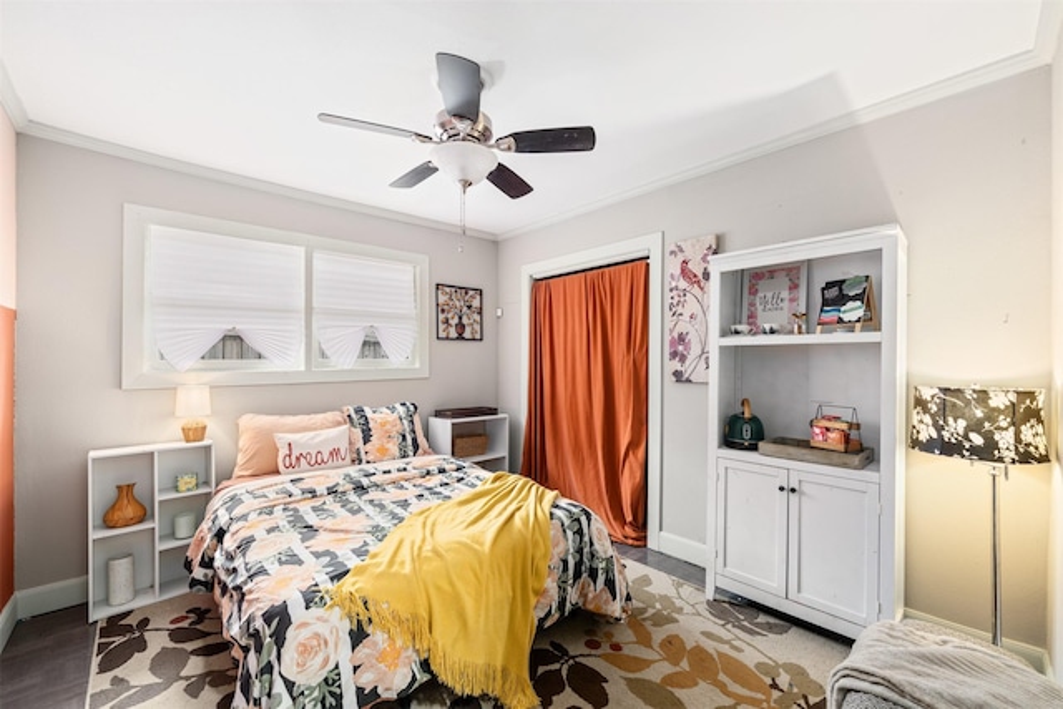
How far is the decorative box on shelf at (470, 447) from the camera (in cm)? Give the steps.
Opposite edges: (452, 445), (488, 445)
True size ~ 31.5 cm
Apparent size = 488 - 452 = 36 px
Focal length ~ 470 px
Depth = focal length * true size / apparent size = 470 * 31.5 / 36 = 411.2 cm
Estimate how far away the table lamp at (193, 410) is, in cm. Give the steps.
Opposite edges: (192, 384), (192, 442)
True size ~ 35.5 cm
Apparent size = 442 - 384 = 58 px
Depth = focal length * true size / apparent size = 470 * 35.5 / 58 = 287.7 cm
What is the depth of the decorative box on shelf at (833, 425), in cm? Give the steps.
Opposite edges: (810, 428), (860, 428)
True size ~ 25.2 cm
Apparent size = 860 - 810 = 50 px
Depth = focal length * true size / apparent size = 470 * 25.2 / 50 = 236.9 cm
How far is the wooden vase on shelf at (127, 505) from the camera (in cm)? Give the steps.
Opposite edges: (124, 483), (124, 527)
True size ~ 25.0 cm
Apparent size = 527 - 483 = 44 px
Depth = focal length * true size / apparent size = 470 * 25.0 / 44 = 267.0 cm
